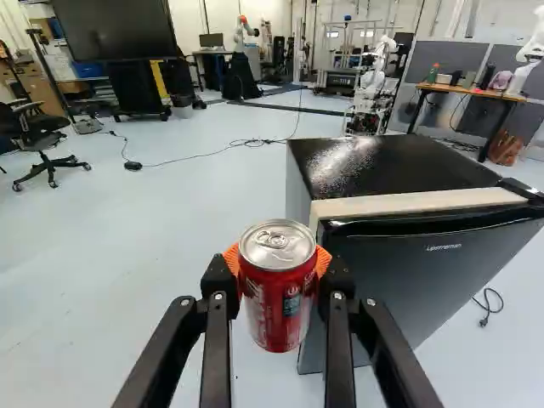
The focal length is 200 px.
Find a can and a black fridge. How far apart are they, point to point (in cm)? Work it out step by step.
Can: pixel (276, 248), depth ≈ 14.0 cm
Black fridge: pixel (423, 224), depth ≈ 36.0 cm
Offset across the image ≈ 25.7 cm
Depth offset = 36.0 - 14.0 = 22.0 cm
Straight-line distance = sqrt(offset across the image^2 + depth offset^2) = sqrt(25.7^2 + 22.0^2) = 33.8 cm
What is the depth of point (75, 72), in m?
3.744
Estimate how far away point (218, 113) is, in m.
4.141
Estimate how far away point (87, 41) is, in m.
2.782
